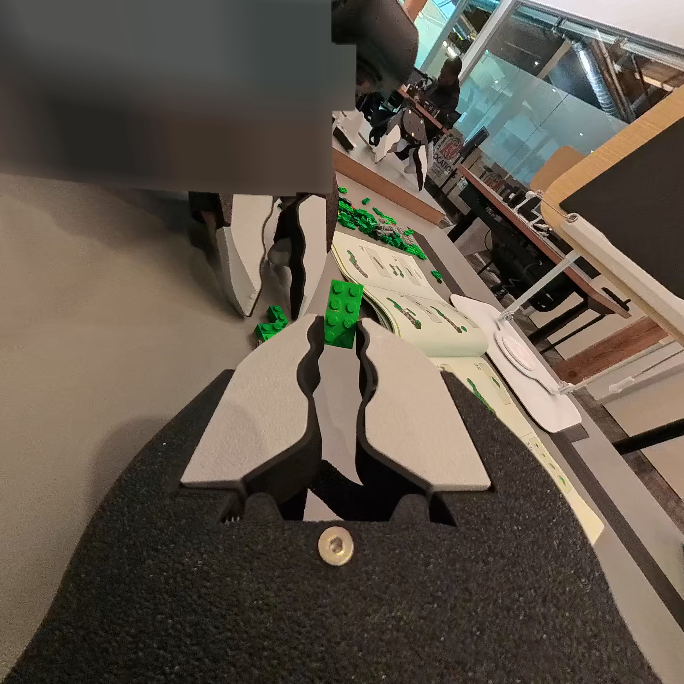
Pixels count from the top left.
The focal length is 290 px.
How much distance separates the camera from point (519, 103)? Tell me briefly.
About 4.020 metres from the camera.

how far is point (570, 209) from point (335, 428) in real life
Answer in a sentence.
I get 0.426 metres.

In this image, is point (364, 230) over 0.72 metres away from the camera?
No.

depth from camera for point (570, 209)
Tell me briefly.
Roughly 0.387 metres.

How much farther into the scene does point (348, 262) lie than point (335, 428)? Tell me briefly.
By about 0.150 metres.

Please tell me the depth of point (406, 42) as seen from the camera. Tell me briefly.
Estimated at 0.139 metres.

